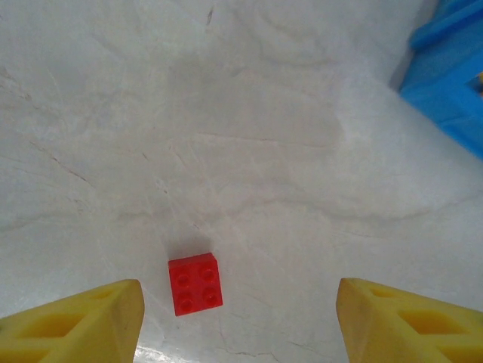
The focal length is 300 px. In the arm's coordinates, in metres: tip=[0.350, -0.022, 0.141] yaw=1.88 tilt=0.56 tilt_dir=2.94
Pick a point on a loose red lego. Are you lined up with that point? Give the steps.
Loose red lego: at (195, 283)
Going straight down, the gripper lands at: (188, 237)
Offset right in the picture ≈ 0.002 m
Offset up in the picture ≈ -0.028 m
Picture right, in the arm's axes = (cos(yaw), sin(yaw)) = (cos(1.88), sin(1.88)) = (-0.304, 0.953)
Picture up, in the arm's axes = (-sin(yaw), cos(yaw)) = (-0.953, -0.304)
Move = offset right × picture right + offset up × picture up = 0.002 × (-0.304, 0.953) + (-0.028) × (-0.953, -0.304) = (0.026, 0.010) m
New position = tip + move = (0.350, -0.022) + (0.026, 0.010) = (0.376, -0.012) m
Length of the move = √(0.026² + 0.010²) = 0.028 m
Lined up (within 0.02 m)? 0.028 ≥ 0.02, so no
